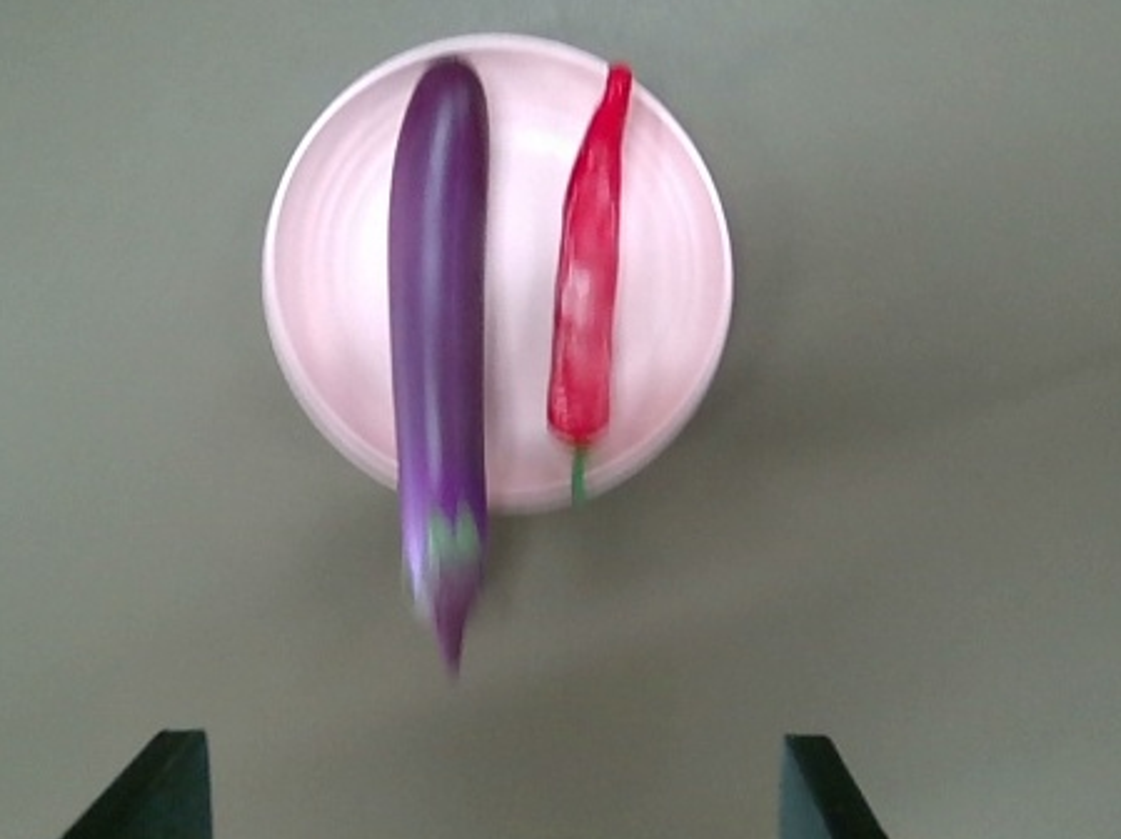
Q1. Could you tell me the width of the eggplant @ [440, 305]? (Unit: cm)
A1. 3.7 cm

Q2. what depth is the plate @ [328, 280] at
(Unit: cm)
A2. 41.9 cm

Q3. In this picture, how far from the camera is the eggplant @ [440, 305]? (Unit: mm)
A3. 386 mm

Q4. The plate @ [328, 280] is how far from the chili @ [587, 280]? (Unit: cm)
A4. 11.5 cm

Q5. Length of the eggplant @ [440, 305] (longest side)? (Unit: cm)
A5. 23.7 cm

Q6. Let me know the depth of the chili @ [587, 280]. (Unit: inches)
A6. 15.4 in

